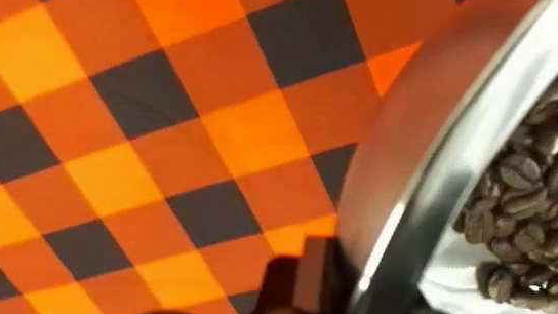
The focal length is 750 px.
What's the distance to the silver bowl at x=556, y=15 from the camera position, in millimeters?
116 mm.
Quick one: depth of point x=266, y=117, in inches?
15 in.
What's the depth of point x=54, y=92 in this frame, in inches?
14 in.
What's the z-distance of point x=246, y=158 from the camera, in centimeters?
39 cm.
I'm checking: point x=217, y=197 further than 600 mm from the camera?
No.
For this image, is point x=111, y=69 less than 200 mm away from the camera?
No.
